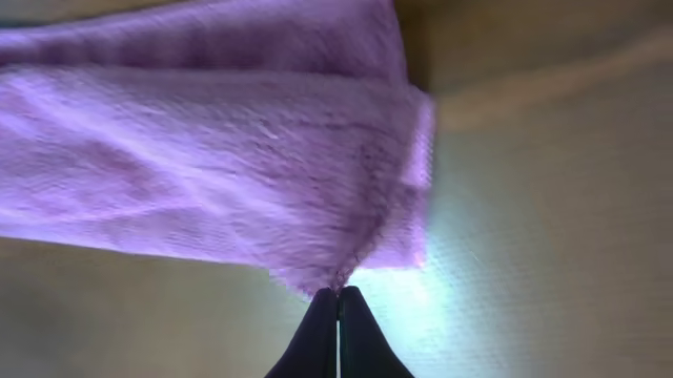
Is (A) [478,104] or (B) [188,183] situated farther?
(B) [188,183]

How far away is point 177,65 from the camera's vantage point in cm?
15.1

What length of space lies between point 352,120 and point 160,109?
3.26 inches

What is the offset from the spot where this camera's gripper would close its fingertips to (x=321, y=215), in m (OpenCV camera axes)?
(-0.005, -0.022, 0.061)

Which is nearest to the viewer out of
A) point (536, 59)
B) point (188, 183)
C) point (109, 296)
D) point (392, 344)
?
point (536, 59)

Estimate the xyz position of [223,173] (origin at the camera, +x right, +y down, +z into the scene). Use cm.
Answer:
(-4.9, -0.6, 15.1)

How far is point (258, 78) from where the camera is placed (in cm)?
14.1

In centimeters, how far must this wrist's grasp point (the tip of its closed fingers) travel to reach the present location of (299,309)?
10.9

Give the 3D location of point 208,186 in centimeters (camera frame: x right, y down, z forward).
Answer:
(-5.9, -0.1, 16.0)

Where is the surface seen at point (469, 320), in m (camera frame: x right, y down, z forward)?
(0.069, 0.068, 0.172)

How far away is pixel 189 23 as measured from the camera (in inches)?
5.60

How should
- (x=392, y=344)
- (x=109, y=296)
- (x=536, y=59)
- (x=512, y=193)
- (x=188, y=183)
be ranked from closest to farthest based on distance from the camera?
(x=536, y=59) < (x=512, y=193) < (x=188, y=183) < (x=392, y=344) < (x=109, y=296)

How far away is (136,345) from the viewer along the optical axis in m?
0.248

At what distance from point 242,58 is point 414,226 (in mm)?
106

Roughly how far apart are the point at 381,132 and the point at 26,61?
174 mm

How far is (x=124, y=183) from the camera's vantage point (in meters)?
0.170

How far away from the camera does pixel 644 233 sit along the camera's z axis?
0.137 m

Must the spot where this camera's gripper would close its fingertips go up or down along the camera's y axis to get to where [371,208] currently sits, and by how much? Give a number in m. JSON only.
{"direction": "up", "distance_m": 0.026}

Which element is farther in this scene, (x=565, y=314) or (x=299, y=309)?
(x=299, y=309)

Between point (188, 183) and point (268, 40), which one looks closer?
point (268, 40)

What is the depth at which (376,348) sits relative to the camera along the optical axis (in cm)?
6.1

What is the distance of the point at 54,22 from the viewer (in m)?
0.158

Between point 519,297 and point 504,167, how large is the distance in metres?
0.067

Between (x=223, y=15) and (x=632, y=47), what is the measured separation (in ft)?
0.489

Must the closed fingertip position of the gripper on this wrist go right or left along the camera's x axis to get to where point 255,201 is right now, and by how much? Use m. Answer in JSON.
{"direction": "left", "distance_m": 0.036}

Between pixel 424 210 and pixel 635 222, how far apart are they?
0.082 m

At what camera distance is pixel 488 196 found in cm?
14.5
